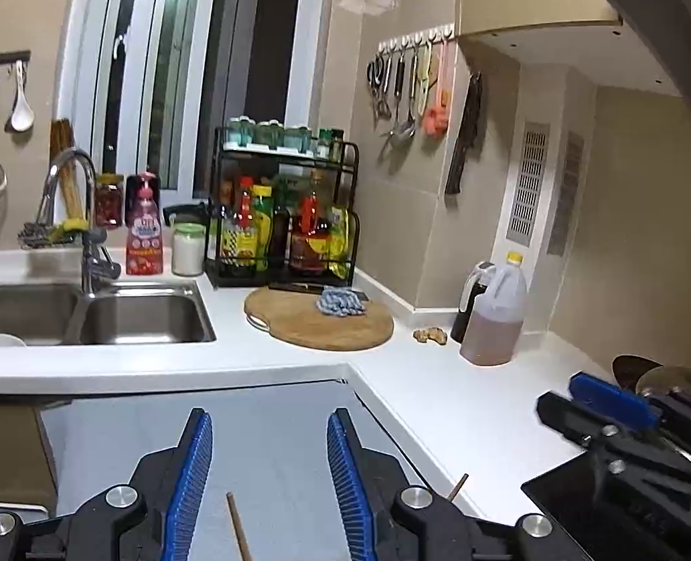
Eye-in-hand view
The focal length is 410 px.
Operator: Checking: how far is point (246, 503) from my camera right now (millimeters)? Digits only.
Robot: 456
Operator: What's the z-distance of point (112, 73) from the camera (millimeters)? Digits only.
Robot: 974
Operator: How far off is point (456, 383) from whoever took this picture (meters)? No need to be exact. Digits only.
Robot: 0.77
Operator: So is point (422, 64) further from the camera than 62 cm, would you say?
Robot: yes
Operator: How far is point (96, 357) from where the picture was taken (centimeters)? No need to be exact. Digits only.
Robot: 61
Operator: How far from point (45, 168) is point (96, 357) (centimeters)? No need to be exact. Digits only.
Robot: 64
